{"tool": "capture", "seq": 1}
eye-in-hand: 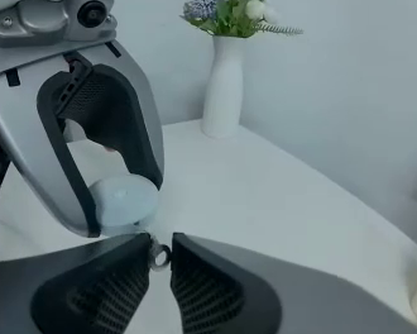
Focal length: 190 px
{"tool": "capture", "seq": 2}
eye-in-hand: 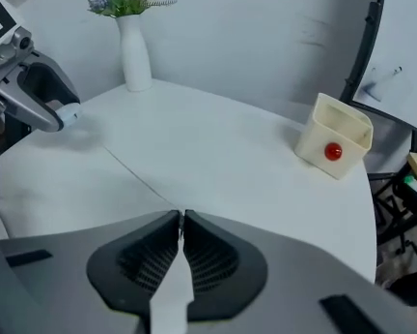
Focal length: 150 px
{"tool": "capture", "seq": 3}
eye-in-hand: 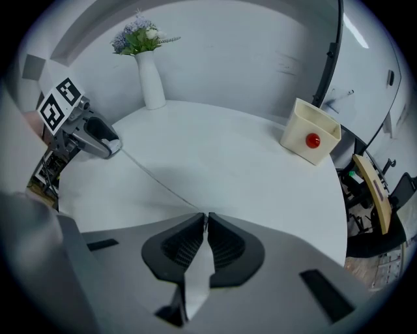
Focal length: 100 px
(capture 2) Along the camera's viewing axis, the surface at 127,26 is 25.2cm out.
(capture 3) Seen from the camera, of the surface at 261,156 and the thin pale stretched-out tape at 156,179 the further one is the surface at 261,156.
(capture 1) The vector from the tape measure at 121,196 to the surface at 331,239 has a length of 30.6cm.
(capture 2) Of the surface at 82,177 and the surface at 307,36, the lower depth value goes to the surface at 82,177.
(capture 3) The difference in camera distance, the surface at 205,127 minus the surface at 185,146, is 5.9cm.
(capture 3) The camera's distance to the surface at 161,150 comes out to 20.6cm.
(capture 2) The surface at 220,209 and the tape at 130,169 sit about 16.1cm from each other.
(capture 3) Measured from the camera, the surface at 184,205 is 13.4cm away.
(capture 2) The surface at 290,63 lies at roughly 55.3cm from the camera.
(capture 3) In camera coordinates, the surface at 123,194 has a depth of 13.4cm.
